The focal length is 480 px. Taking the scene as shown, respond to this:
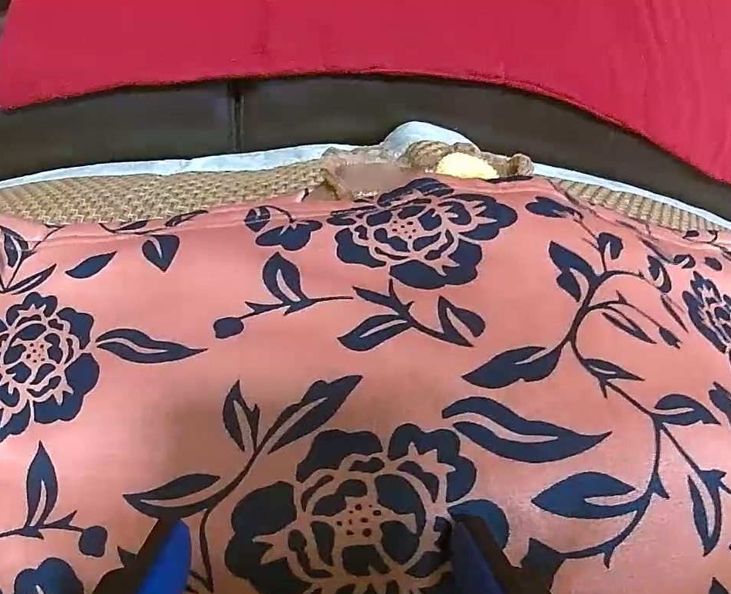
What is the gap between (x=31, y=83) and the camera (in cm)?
32.1

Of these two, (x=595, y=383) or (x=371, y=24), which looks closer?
(x=595, y=383)

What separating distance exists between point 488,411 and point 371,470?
0.040 meters

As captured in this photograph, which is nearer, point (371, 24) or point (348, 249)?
point (348, 249)

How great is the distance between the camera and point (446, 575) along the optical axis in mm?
105

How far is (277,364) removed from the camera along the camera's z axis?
6.06 inches

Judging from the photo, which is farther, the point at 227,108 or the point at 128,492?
the point at 227,108

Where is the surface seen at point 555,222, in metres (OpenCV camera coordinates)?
(0.085, -0.036, 0.202)

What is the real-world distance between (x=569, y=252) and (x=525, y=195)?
0.134ft

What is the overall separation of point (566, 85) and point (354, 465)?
0.394 metres

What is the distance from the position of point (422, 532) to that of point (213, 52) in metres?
0.378

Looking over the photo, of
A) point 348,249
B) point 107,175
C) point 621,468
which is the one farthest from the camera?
point 107,175

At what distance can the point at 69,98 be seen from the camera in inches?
13.22

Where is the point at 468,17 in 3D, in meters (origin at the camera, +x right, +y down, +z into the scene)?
(0.092, -0.245, 0.355)

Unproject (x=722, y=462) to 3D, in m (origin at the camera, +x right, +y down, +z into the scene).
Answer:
(0.126, 0.047, 0.124)

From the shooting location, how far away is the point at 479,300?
170 mm

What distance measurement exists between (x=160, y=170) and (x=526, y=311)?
301 mm

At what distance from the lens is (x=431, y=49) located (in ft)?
1.185

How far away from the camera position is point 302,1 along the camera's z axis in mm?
341

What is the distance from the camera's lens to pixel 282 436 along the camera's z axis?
5.36 inches

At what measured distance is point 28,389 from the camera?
0.469ft

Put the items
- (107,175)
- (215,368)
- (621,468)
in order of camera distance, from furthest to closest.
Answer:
(107,175), (215,368), (621,468)

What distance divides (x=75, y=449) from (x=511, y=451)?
13.7 centimetres
